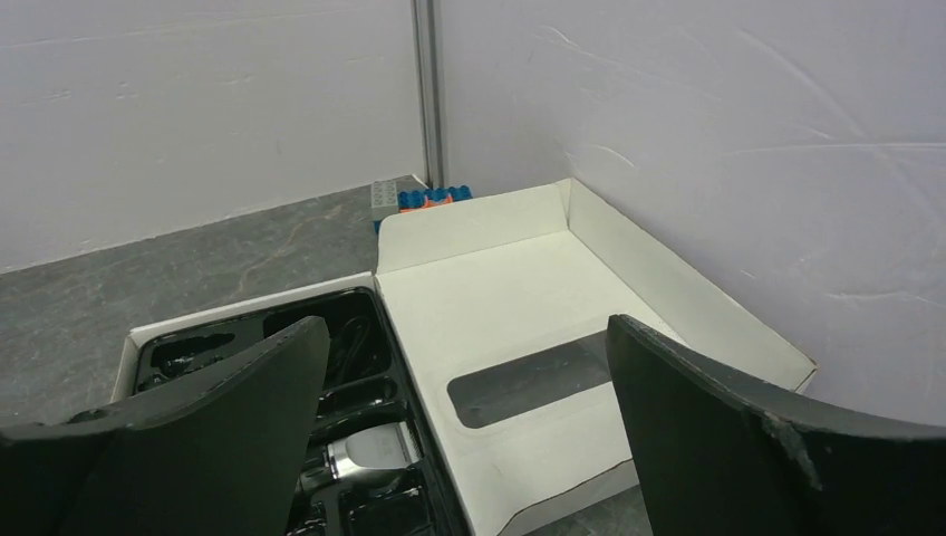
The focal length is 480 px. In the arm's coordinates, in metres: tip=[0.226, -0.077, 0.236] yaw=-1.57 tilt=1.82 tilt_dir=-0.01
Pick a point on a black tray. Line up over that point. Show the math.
Black tray: at (369, 393)
Where the gripper would land: below the picture
Offset right in the picture: about -0.079 m
Offset up in the picture: about 0.119 m
Picture right, in the arm's axes = (cos(yaw), sin(yaw)) = (cos(-1.57), sin(-1.57)) = (0.001, -1.000)
Picture up, in the arm's axes = (-sin(yaw), cos(yaw)) = (1.000, 0.001)
Move = offset right * picture right + offset up * picture up = -0.079 * (0.001, -1.000) + 0.119 * (1.000, 0.001) = (0.119, 0.079) m
Goal = tip + move = (0.226, -0.077) + (0.119, 0.079) = (0.345, 0.002) m
Length of the move = sqrt(0.119^2 + 0.079^2) = 0.143 m
Lined up to begin with (within 0.02 m)? 0.143 >= 0.02, so no
